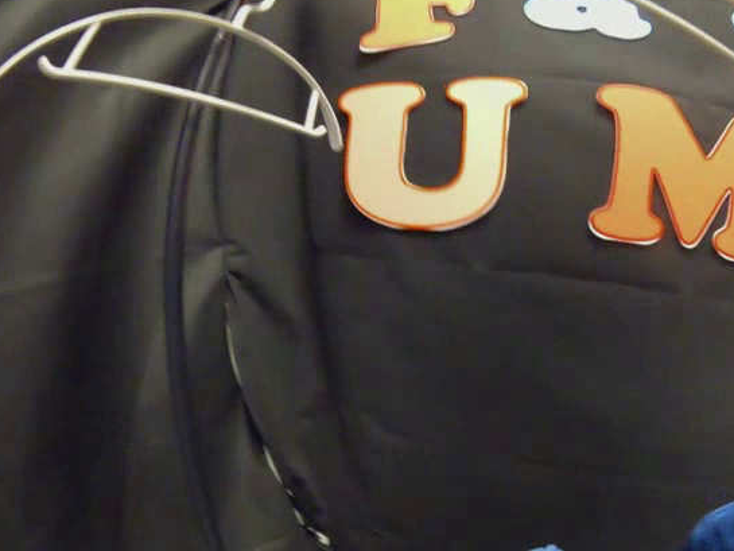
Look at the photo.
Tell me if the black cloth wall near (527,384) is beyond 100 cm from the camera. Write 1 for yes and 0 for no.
0
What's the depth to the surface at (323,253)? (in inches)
30.6 in from the camera.
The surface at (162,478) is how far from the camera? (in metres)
Around 0.622 m.
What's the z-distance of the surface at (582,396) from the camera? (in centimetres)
It's about 59.1 cm away.
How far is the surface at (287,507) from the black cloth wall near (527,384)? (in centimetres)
About 61.2 cm.
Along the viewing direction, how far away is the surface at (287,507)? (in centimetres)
Its depth is about 81.2 cm.
